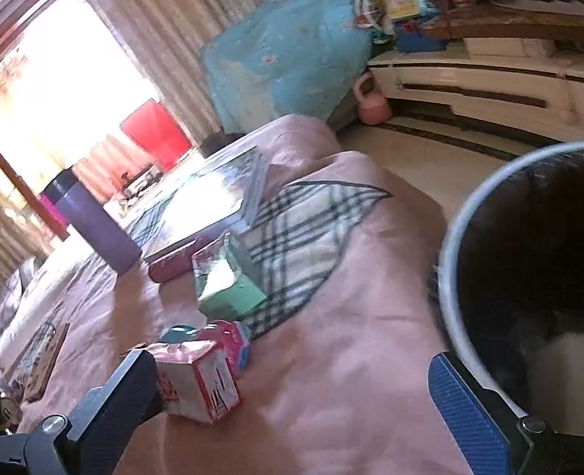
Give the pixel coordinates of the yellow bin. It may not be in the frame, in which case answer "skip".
skip
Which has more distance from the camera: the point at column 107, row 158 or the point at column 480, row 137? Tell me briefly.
Probably the point at column 107, row 158.
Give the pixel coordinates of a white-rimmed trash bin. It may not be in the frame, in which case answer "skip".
column 476, row 219
